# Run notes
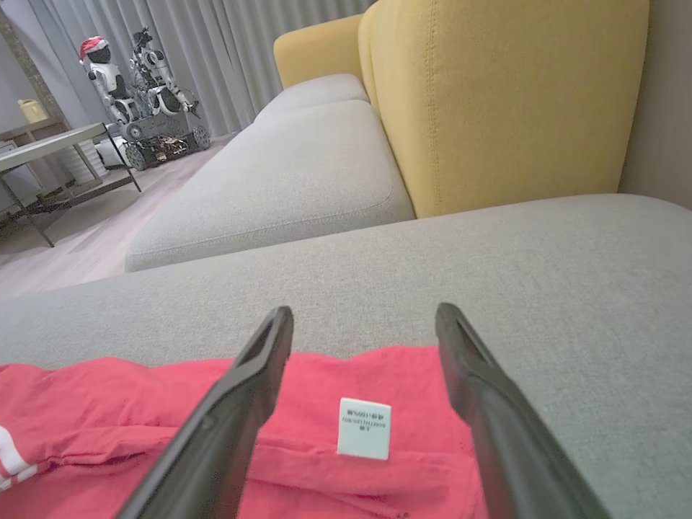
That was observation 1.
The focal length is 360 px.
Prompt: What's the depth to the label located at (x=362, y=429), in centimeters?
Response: roughly 17.1 centimeters

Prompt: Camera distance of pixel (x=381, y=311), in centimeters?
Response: roughly 29.6 centimeters

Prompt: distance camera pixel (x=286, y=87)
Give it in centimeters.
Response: roughly 278.8 centimeters

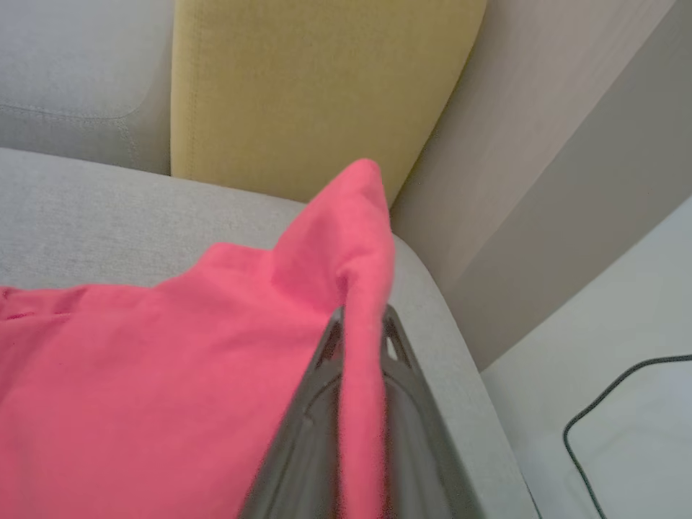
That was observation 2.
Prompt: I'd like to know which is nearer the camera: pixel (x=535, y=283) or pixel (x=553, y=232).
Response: pixel (x=553, y=232)

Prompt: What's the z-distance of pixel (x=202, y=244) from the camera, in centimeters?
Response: roughly 29.3 centimeters

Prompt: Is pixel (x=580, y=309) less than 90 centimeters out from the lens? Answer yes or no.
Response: yes

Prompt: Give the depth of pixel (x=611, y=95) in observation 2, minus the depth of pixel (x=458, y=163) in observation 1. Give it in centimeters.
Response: -22.6 centimeters

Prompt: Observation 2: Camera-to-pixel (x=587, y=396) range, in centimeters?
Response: roughly 49.2 centimeters

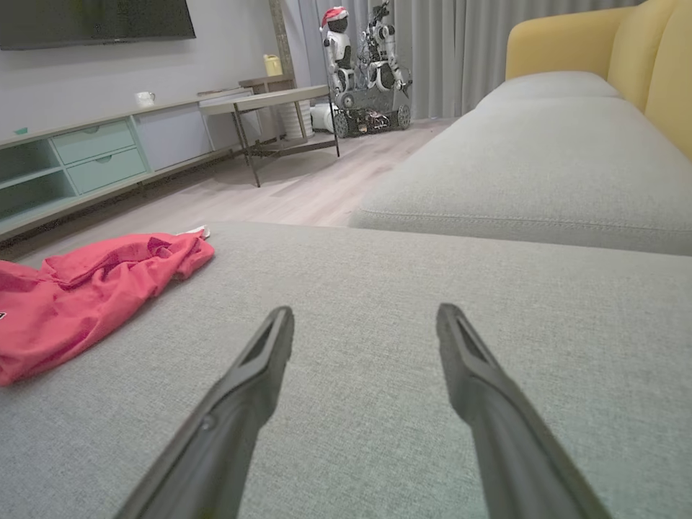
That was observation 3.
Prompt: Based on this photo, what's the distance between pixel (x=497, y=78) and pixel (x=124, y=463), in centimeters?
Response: roughly 380.3 centimeters

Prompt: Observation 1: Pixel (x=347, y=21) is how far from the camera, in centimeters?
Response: roughly 251.1 centimeters

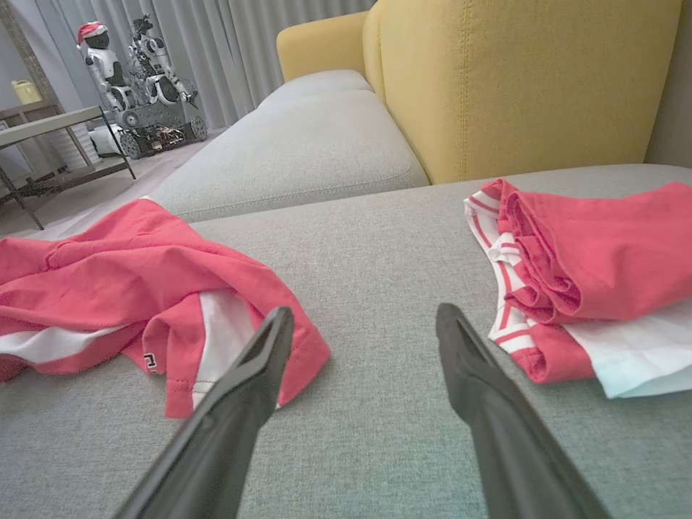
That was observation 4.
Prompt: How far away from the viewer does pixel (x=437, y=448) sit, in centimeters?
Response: roughly 15.1 centimeters

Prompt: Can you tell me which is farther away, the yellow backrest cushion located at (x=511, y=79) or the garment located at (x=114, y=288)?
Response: the yellow backrest cushion

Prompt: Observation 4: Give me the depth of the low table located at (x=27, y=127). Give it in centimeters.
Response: roughly 177.8 centimeters

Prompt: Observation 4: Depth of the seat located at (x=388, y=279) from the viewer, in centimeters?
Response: roughly 25.6 centimeters

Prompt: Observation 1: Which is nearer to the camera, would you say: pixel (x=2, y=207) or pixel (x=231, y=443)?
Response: pixel (x=231, y=443)

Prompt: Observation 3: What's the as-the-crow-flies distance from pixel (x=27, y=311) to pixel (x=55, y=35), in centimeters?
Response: roughly 235.0 centimeters

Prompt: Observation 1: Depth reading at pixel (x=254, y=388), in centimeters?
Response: roughly 7.9 centimeters

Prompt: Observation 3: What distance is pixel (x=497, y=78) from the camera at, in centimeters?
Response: roughly 323.5 centimeters

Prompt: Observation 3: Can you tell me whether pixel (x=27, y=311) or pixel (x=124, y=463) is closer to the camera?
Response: pixel (x=124, y=463)

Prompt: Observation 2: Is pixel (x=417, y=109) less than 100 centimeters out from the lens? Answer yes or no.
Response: yes

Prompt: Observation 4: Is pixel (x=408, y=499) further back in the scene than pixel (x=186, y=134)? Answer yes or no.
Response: no

